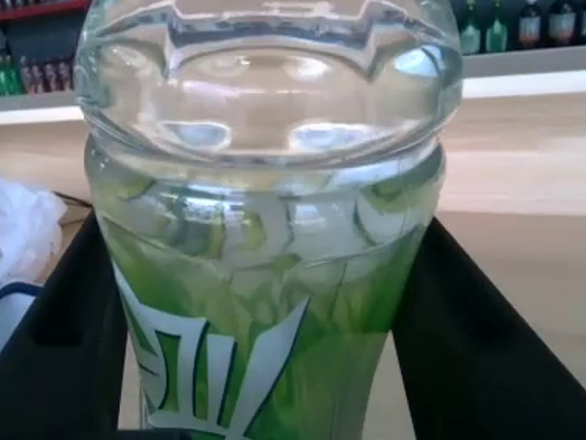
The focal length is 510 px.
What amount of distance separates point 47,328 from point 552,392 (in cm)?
7.9

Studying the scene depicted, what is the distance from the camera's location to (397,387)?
385mm

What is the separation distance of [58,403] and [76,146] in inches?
31.17

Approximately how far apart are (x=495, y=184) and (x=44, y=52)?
229.2 centimetres

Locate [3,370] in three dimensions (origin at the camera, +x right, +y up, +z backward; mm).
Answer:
(-44, -23, -73)

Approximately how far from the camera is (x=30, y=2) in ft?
6.82

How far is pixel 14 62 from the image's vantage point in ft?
7.34

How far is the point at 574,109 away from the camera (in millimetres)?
551

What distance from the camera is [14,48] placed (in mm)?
2284

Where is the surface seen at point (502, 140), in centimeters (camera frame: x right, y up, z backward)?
(22.1, 8.5, -58.3)

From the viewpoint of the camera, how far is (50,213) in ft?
1.96

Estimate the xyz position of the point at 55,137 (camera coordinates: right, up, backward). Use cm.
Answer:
(-39.1, 13.5, -79.2)

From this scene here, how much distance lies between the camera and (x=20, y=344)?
0.254ft

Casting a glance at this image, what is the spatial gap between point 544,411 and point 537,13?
1.99 metres

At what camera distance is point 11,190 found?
2.169ft

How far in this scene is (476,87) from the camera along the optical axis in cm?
47.2
